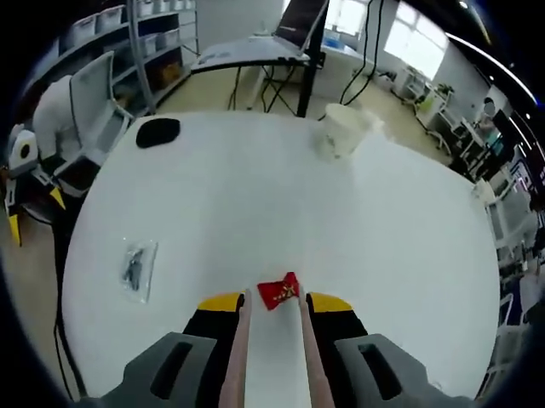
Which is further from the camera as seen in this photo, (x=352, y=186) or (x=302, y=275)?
(x=352, y=186)

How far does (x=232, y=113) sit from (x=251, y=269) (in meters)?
0.31

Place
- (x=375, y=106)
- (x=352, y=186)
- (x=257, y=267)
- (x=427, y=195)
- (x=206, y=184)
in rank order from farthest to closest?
(x=375, y=106)
(x=427, y=195)
(x=352, y=186)
(x=206, y=184)
(x=257, y=267)

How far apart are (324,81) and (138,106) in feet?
7.33

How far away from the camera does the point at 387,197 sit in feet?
0.86

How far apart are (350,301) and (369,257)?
0.06 metres

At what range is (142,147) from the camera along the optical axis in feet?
0.88

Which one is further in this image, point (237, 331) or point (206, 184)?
point (206, 184)

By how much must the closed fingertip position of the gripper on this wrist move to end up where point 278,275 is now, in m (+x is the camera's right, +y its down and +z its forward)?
(-0.007, 0.018, 0.065)

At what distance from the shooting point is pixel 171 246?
0.19m

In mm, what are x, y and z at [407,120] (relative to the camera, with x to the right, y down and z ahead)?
(2299, -1569, 2226)

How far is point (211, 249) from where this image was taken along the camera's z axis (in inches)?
7.79

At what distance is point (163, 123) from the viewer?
0.27 m

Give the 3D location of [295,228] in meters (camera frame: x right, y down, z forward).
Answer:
(0.024, 0.023, 0.222)

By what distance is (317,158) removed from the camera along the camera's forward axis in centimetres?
28.4

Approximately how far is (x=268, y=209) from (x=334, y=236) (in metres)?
0.09

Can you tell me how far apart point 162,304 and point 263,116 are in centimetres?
36.3

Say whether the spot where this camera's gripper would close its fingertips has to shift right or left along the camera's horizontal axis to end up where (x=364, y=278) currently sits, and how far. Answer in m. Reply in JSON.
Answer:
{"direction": "right", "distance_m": 0.102}

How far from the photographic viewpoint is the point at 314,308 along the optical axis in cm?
8.3

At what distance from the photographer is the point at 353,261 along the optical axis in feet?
0.68

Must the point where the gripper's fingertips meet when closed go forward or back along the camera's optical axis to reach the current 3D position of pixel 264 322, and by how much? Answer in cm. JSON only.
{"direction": "forward", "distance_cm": 3.8}

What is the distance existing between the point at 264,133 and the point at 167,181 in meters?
0.18

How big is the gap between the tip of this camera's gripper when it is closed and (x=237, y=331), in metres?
0.07

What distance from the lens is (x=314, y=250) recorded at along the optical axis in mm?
210

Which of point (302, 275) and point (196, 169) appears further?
point (196, 169)

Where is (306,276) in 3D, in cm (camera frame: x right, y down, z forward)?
(3.6, 7.6, 19.4)

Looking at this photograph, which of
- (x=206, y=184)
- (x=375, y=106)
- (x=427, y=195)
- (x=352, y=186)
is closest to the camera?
(x=206, y=184)
